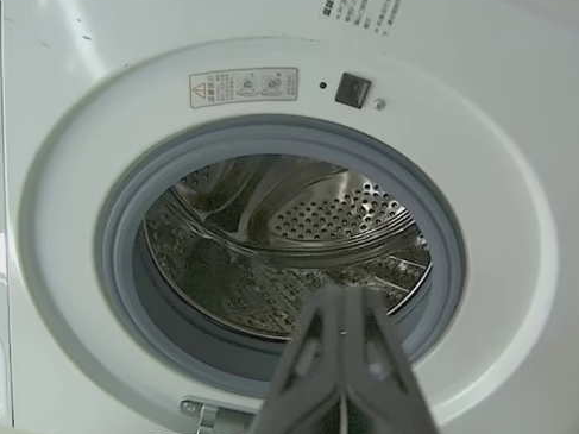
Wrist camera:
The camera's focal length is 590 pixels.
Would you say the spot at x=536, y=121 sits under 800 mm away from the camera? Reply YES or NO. YES
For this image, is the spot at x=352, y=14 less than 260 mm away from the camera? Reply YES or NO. NO
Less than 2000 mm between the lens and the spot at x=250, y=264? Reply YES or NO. YES
